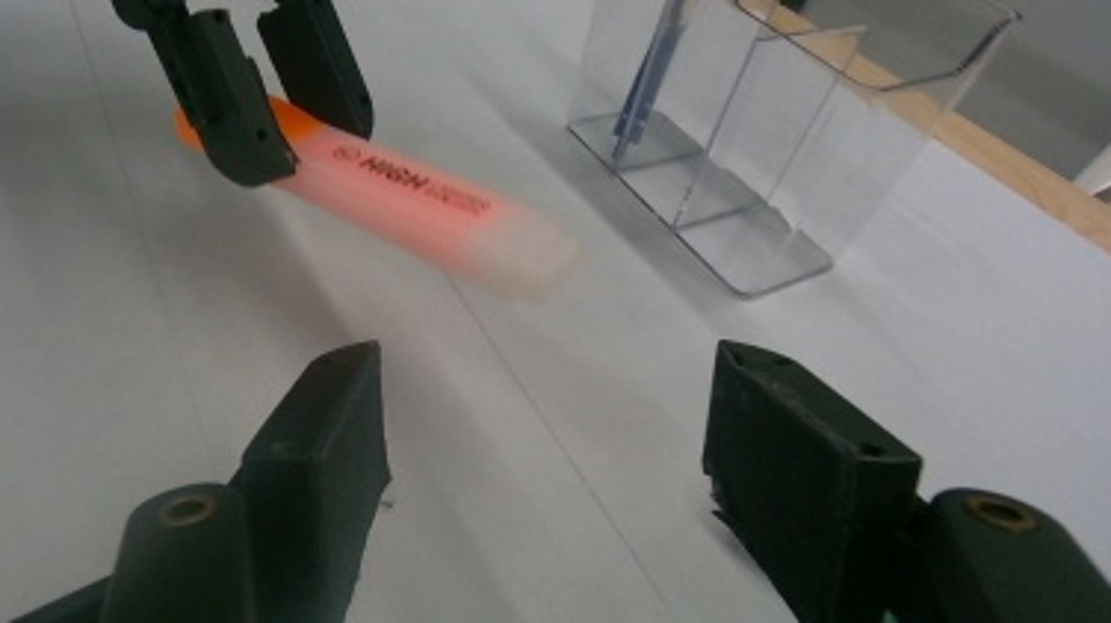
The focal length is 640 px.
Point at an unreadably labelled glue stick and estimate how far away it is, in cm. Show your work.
Location: (441, 214)
Edge pixels: (297, 153), (566, 274)
Size in pixels = sqrt((566 - 297)^2 + (274 - 153)^2) = 295 px
Actual size ≈ 7.5 cm
Distance = focal length * actual size / size in pixels = 640 * 7.5 / 295 = 16.3 cm
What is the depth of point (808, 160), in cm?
20.1
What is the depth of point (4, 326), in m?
0.192
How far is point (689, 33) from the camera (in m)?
0.225
